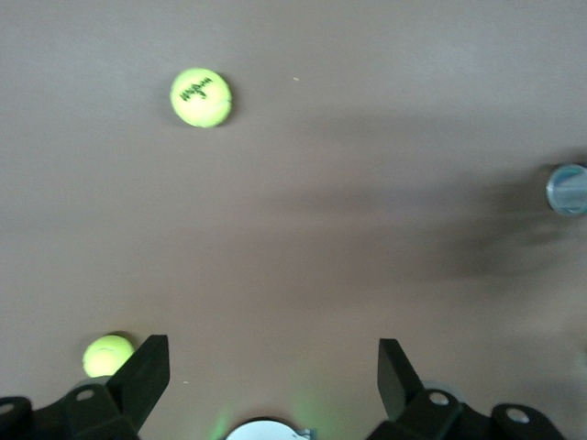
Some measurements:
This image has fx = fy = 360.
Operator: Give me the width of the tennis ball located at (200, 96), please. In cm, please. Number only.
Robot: 6.9
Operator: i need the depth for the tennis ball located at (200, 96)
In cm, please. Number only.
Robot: 40.4
